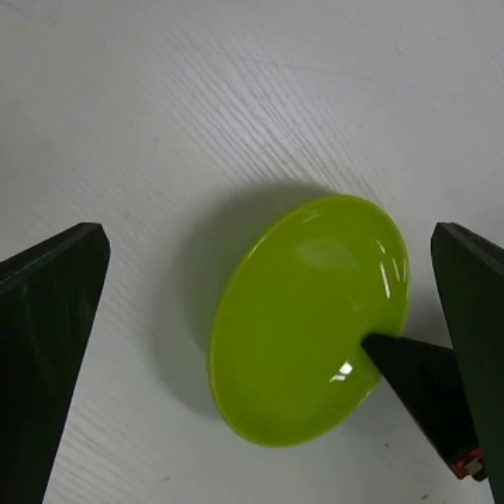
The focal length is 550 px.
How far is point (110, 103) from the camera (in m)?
0.271
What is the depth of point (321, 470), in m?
0.368
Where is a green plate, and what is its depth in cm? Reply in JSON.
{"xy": [323, 282], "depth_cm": 33.7}
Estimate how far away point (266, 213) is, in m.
0.320
